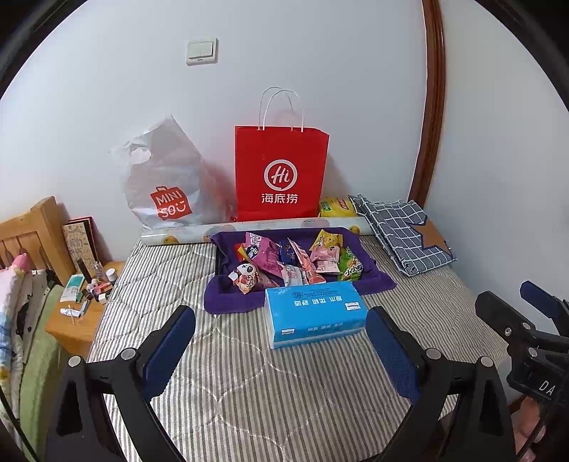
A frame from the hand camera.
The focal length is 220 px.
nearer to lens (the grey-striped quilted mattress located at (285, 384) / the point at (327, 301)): the grey-striped quilted mattress located at (285, 384)
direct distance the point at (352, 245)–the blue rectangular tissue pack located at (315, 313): 27.4 cm
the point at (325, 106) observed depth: 55.4 cm
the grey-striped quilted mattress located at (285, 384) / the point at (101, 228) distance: 81.8 cm
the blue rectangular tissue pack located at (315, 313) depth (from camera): 31.1 cm
